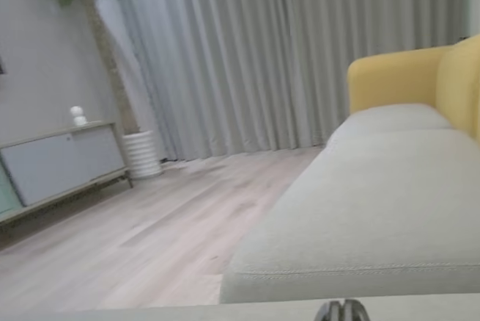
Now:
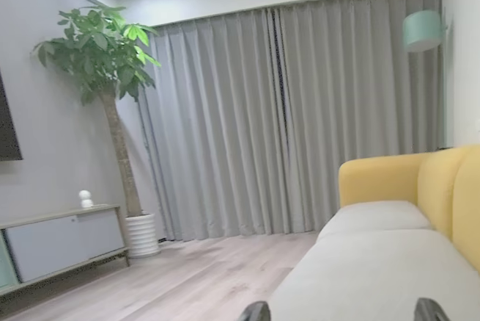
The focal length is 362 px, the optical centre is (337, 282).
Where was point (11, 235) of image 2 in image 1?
[6, 156]
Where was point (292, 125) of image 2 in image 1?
[293, 20]
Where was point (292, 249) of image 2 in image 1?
[299, 164]
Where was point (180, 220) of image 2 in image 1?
[180, 138]
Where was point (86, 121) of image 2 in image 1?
[68, 26]
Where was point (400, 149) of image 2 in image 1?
[417, 47]
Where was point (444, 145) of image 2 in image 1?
[467, 35]
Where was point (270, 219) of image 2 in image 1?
[275, 134]
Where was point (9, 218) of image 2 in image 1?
[1, 138]
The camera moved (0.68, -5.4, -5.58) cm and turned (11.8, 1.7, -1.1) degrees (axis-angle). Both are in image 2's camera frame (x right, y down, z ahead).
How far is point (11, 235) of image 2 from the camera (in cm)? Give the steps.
Same point in image 1: (6, 156)
Lens distortion: too large to triangulate
Depth ≈ 191.7 cm
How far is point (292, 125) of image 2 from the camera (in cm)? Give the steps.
Same point in image 1: (293, 20)
Lens distortion: small
With the camera's turn undone = (293, 20) rotated by (-11.8, -1.7, 1.1) degrees = (291, 119)
Disparity in y = 119 - 125 = -6 px, too small to triangulate
Depth ≈ 343.0 cm
